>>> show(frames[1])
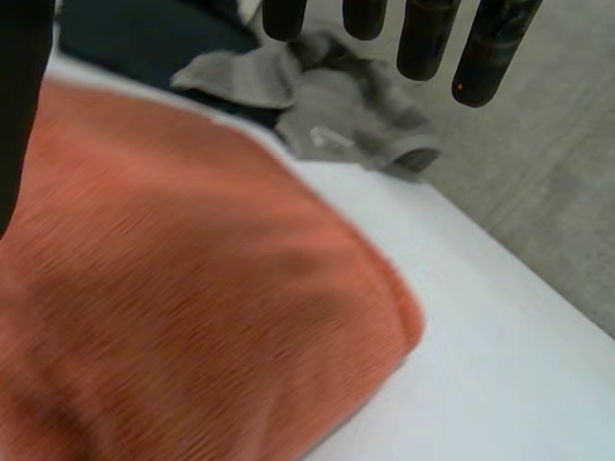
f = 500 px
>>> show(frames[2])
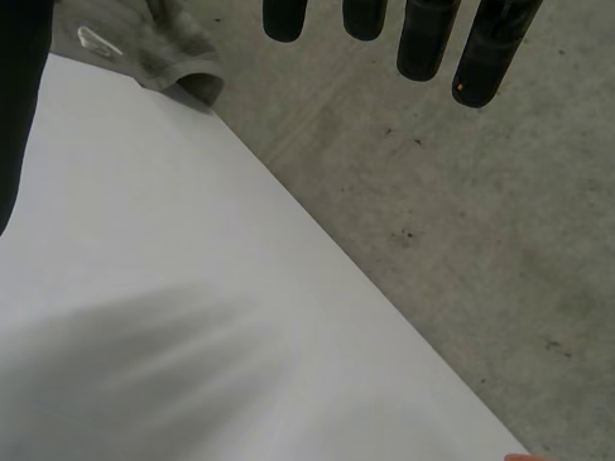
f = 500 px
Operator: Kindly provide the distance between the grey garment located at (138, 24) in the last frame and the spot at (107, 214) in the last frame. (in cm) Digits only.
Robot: 37.7
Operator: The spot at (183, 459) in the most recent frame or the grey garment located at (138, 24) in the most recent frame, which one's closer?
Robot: spot at (183, 459) in the most recent frame
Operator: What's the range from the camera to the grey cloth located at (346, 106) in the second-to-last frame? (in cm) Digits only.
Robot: 62.0
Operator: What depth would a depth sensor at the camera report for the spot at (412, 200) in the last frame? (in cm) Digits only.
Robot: 64.2
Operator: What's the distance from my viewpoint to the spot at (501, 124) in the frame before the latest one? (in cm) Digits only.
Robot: 67.4
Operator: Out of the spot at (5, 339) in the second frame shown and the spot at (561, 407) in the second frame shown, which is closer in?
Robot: spot at (5, 339) in the second frame shown
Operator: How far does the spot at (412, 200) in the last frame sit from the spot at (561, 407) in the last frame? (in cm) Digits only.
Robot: 29.1
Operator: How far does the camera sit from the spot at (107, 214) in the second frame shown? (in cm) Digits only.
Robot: 32.6
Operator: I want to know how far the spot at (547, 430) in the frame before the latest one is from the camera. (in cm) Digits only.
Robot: 34.2
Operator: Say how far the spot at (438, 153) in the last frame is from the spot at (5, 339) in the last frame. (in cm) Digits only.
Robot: 53.3
